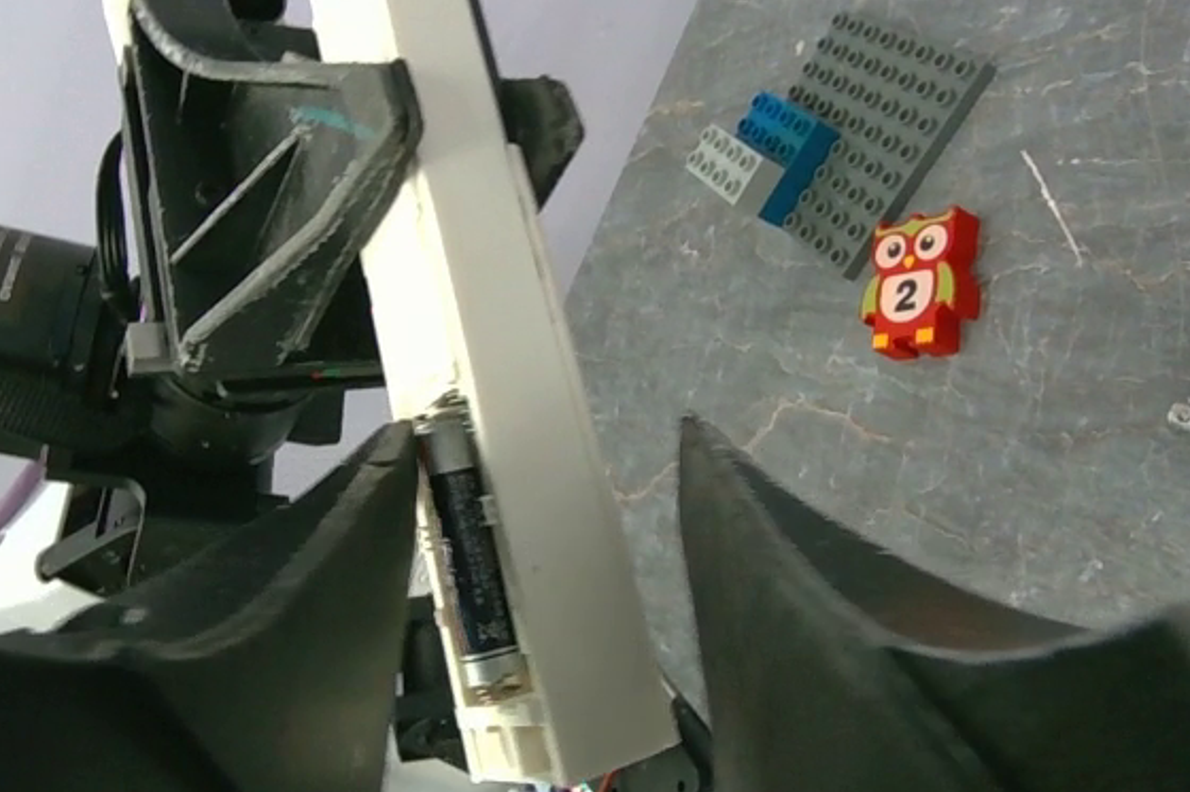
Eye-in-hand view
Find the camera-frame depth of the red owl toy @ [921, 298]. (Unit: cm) 43.4cm
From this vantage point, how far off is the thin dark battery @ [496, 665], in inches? 5.4in
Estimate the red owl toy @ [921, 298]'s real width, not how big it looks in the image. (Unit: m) 0.051m
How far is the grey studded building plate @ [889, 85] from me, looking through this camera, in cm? 50.5cm
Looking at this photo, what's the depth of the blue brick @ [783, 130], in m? 0.538m
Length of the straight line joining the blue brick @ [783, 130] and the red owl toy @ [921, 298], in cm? 15.1cm
